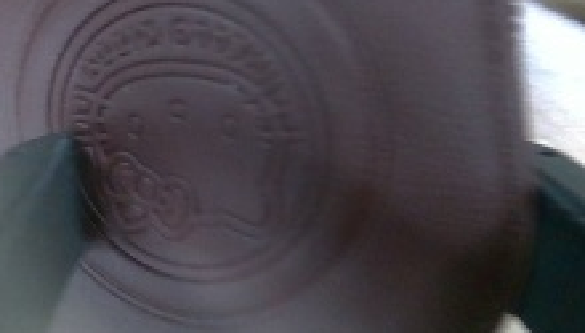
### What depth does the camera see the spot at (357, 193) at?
9.0cm

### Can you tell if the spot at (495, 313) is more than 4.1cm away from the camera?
Yes

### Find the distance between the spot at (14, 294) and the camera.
6.7cm

